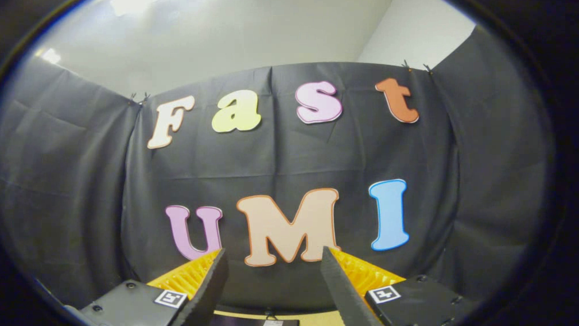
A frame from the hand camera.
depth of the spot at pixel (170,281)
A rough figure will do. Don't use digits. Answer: sixty-nine millimetres
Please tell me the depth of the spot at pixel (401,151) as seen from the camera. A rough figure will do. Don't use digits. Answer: six hundred seventy-eight millimetres
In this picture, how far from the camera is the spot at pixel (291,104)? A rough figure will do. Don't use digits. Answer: seven hundred sixty-five millimetres
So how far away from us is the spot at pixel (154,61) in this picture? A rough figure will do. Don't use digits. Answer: one thousand five hundred sixty-six millimetres
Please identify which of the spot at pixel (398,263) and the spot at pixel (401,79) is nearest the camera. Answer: the spot at pixel (398,263)
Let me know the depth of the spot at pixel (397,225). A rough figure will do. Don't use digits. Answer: six hundred two millimetres
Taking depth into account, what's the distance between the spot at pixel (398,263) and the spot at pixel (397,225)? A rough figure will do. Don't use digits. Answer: one hundred ninety-two millimetres
